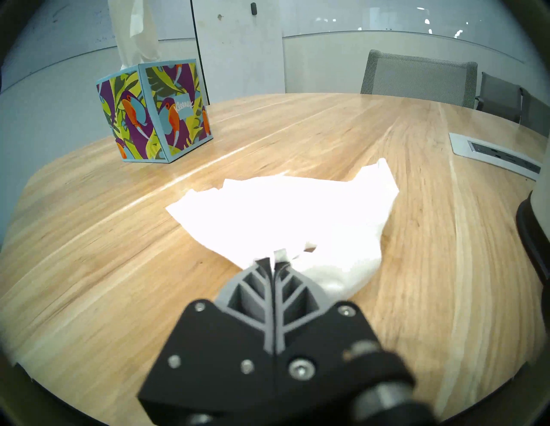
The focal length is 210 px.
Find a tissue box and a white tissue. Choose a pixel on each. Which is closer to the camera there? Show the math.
Tissue box: at (153, 105), depth ≈ 24.2 cm
White tissue: at (254, 218), depth ≈ 15.1 cm
Compare the depths: 15.1 < 24.2
Answer: white tissue
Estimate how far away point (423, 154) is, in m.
0.245
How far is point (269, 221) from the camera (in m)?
0.147
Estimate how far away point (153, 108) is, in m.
0.242
